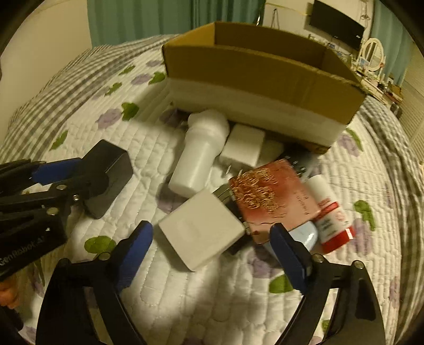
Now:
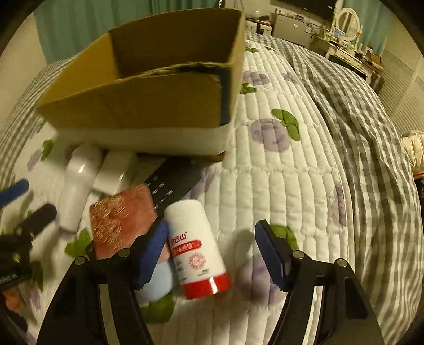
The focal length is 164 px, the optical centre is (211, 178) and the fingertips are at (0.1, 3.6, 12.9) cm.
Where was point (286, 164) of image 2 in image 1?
[360, 164]
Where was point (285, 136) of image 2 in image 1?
[356, 146]
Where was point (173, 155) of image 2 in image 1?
[297, 141]
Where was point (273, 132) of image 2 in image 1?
[350, 143]
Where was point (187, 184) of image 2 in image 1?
[311, 165]
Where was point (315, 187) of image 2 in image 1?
[375, 181]
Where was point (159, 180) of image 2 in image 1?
[291, 159]
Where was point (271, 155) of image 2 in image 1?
[352, 157]
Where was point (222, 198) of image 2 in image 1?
[332, 180]
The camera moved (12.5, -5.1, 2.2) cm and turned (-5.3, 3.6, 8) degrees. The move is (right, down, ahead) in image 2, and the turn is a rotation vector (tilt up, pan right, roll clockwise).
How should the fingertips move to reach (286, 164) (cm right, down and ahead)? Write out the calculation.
In image 1: (360, 164)
Lens distortion: too large to triangulate
Depth ≈ 14.8 cm
Right of the camera ≈ 7.3 cm
Down from the camera ≈ -1.3 cm
Offset = (right, down, depth) − fingertips = (7.3, -1.3, 14.8) − (0.1, 3.6, 12.9) = (7.2, -4.9, 1.9) cm
Between the fingers? no
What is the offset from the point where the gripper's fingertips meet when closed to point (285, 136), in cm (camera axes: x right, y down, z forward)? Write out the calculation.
In image 1: (356, 146)
Lens distortion: too large to triangulate
Depth ≈ 16.3 cm
Right of the camera ≈ 8.1 cm
Down from the camera ≈ -4.6 cm
Offset = (right, down, depth) − fingertips = (8.1, -4.6, 16.3) − (0.1, 3.6, 12.9) = (8.0, -8.2, 3.4) cm
Between the fingers? no
